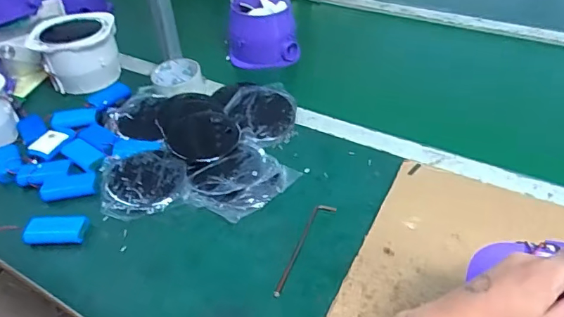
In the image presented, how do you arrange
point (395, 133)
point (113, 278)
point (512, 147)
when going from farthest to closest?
point (395, 133) → point (512, 147) → point (113, 278)

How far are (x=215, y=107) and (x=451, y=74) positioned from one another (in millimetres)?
587

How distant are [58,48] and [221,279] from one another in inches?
21.75

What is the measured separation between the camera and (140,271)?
1.747 ft

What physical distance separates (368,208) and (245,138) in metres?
0.224

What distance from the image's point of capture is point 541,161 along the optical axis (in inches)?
36.56

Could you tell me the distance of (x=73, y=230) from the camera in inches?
22.06

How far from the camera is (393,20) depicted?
3.437 ft

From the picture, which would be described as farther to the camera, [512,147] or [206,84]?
[512,147]

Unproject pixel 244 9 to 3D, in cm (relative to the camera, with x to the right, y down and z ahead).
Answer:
(-7.7, -30.5, 92.2)

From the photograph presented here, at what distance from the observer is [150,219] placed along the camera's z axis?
0.589 m

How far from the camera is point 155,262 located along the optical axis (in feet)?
1.774

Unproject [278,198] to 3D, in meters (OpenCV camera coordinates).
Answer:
(-0.004, 0.053, 0.594)

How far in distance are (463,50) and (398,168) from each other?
0.514 metres

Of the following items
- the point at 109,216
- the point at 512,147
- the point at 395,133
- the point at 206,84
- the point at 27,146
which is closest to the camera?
the point at 109,216

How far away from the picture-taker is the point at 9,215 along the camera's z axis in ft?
1.997

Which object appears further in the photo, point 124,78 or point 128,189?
point 124,78

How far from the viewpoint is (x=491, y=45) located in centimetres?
94.5

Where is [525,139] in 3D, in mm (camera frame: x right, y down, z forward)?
(519, -40, 944)

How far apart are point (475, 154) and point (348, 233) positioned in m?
0.624

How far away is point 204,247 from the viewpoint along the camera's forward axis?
549 mm

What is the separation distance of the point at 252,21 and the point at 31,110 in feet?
1.418

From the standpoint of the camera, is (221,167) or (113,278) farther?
(221,167)
